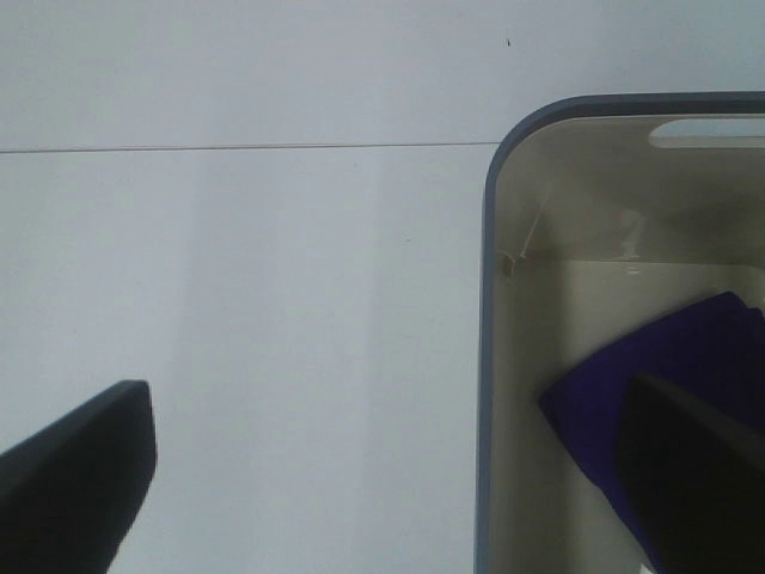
Prompt: Tell me how far the end effector's fingertips are from the folded towel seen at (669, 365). Answer in inches.
Response: 14.8

